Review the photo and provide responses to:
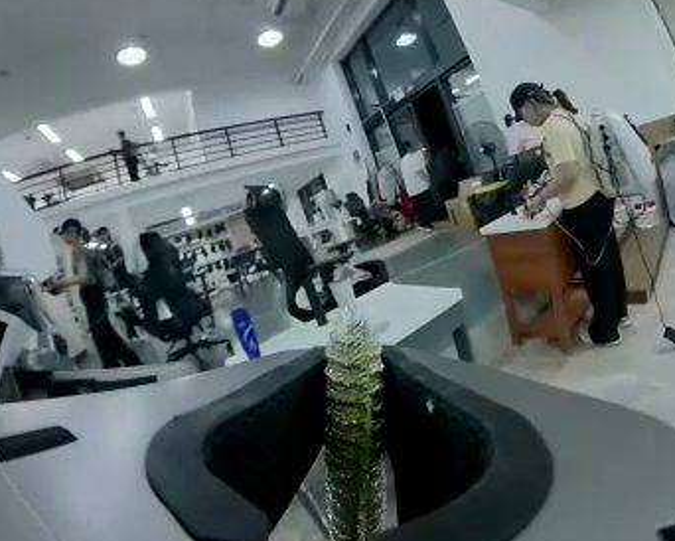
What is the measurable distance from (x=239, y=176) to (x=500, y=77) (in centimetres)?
491.4

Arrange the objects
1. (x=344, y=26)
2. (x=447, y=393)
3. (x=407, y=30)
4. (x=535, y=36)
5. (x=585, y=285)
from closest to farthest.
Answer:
(x=447, y=393) < (x=585, y=285) < (x=535, y=36) < (x=407, y=30) < (x=344, y=26)

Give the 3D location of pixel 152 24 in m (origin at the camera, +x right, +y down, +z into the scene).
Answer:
(-3.108, -3.765, 3.361)

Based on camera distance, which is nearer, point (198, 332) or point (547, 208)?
point (547, 208)

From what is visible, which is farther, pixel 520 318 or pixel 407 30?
pixel 407 30

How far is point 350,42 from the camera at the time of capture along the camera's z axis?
189.07 inches

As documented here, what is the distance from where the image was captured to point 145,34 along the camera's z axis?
3505 mm

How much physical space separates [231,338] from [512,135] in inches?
150.08

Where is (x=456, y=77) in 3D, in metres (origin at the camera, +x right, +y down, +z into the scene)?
(1.778, -2.791, 3.596)

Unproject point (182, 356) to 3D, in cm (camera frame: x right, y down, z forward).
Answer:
(-128.2, 75.0, 239.3)

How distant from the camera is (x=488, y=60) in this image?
2883mm

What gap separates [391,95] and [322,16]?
210.4cm

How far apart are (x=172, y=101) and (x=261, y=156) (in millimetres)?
2129

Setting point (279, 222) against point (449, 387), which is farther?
point (279, 222)

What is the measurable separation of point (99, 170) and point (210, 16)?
3374 millimetres

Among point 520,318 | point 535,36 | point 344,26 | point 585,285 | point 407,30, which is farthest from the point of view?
point 344,26

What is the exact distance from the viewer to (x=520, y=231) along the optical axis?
138.6cm

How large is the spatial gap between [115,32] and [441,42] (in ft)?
17.16

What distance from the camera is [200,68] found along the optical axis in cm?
462.2

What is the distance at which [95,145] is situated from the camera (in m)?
4.32

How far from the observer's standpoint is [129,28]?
321.9 cm

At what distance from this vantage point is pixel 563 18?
1.94 metres

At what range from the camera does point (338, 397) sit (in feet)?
0.31
